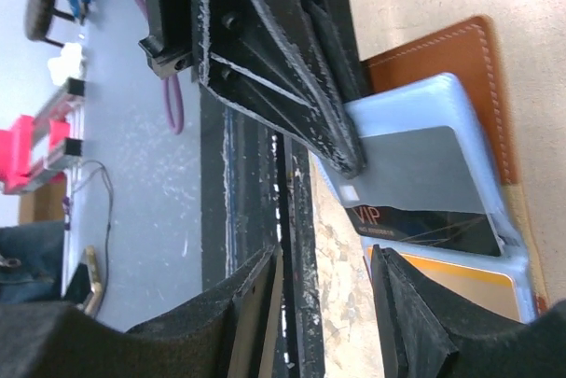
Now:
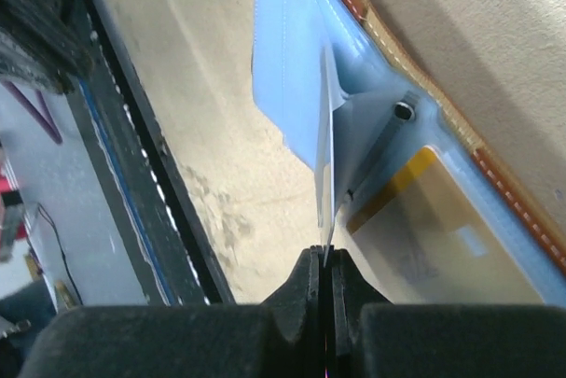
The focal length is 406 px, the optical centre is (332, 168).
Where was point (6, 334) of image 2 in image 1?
out of view
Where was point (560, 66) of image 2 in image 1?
out of view
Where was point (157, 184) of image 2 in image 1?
[278, 222]
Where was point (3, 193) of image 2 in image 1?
[67, 140]
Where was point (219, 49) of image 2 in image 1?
hidden
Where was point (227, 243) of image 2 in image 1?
[344, 315]
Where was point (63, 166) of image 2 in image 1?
[159, 150]
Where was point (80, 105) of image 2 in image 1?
[216, 109]
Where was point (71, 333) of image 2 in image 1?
on the gripper
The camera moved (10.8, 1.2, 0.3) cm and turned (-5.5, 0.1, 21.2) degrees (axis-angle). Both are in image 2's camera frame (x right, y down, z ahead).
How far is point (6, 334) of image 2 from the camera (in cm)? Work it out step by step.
Same point in image 1: out of view, so can't triangulate
Estimated depth ≈ 91.9 cm
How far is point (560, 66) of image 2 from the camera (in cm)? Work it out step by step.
Same point in image 1: out of view, so can't triangulate
Estimated depth ≈ 11.6 cm
